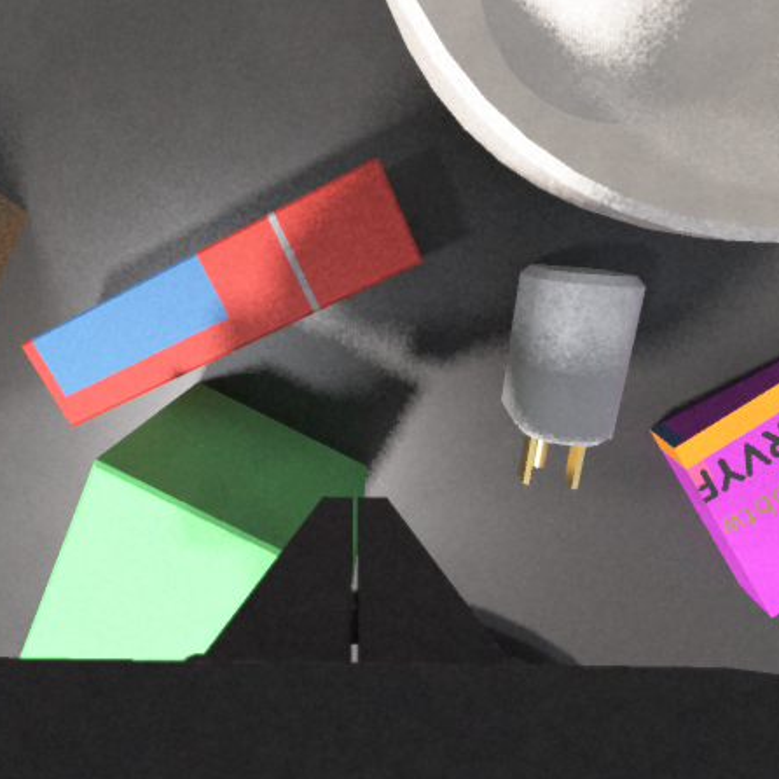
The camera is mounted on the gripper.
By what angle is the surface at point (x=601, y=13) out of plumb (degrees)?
90

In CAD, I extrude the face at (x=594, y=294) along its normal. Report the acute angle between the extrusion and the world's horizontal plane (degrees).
87

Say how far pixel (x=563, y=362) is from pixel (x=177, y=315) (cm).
9.4

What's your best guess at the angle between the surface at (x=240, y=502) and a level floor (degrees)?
90

